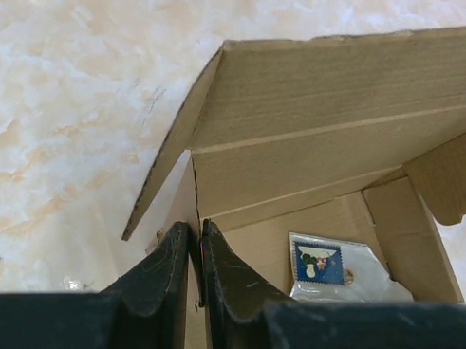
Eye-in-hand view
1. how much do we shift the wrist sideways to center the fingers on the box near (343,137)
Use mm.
Right by 62 mm
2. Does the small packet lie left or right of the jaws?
Right
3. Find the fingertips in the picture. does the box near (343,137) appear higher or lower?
Higher
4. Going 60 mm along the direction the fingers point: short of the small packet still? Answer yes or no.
No
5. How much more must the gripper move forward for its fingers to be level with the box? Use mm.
Approx. 34 mm
